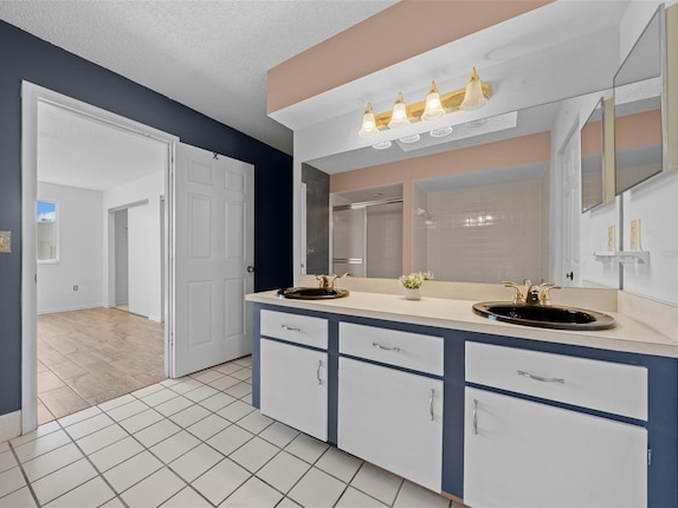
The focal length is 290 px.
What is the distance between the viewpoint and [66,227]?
17.2 feet

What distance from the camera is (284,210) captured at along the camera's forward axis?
151 inches

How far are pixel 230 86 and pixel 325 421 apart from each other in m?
2.54

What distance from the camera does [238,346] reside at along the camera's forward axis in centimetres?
302

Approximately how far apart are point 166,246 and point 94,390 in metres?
1.26

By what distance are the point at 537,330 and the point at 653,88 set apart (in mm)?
959

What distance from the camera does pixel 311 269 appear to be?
2.32m

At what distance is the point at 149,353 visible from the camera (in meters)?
3.07

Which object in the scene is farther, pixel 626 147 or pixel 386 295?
pixel 386 295

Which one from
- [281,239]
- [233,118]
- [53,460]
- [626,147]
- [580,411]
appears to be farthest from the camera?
[281,239]

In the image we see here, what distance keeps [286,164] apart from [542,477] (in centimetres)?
378

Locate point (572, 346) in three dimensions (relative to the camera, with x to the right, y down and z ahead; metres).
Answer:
(0.77, 0.31, 0.98)

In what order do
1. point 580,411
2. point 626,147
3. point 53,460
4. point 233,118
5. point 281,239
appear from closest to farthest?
point 580,411 → point 626,147 → point 53,460 → point 233,118 → point 281,239

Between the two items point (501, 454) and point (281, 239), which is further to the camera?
point (281, 239)

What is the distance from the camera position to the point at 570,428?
3.19ft

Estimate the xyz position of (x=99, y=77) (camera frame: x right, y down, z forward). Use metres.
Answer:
(-1.75, -1.29, 2.01)

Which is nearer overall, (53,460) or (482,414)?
(482,414)

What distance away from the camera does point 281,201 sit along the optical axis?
3.78 m

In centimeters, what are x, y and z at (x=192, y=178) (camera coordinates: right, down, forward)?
(-136, -69, 259)

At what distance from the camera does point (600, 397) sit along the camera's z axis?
937 millimetres

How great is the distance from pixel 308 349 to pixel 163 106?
2.40 meters

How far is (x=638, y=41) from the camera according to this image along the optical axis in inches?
45.4

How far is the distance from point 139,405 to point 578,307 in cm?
277
